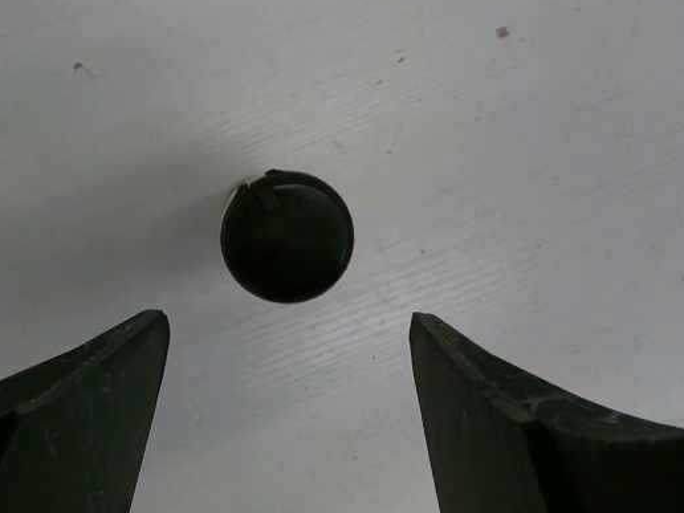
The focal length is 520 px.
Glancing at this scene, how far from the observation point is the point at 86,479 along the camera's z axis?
0.094 m

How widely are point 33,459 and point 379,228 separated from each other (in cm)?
21.4

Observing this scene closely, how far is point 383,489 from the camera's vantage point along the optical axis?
29.6 centimetres

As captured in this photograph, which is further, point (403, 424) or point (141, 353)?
point (403, 424)

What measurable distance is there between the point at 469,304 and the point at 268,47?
0.170 meters

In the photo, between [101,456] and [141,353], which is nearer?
[101,456]

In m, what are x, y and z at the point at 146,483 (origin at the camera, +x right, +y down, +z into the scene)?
(-0.103, 0.119, 0.264)

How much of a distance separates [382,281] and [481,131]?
0.094m

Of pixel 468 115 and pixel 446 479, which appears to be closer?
pixel 446 479

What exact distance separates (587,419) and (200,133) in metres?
0.215

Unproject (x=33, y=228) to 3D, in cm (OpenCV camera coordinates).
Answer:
(-14.5, -1.3, 23.5)

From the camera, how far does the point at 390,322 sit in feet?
0.924

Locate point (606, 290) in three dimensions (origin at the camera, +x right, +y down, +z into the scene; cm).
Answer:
(15.2, 2.0, 30.8)

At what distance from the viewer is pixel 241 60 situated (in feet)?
0.806

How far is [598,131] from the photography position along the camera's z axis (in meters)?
0.293

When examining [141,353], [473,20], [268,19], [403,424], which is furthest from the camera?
[403,424]

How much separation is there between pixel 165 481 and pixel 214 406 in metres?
0.049

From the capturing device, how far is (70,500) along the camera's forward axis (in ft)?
0.285

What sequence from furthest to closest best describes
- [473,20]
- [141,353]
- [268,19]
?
[473,20] > [268,19] > [141,353]

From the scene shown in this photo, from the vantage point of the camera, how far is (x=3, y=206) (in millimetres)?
230

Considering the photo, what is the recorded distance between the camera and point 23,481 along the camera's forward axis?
0.072 metres

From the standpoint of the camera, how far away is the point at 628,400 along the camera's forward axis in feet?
1.061
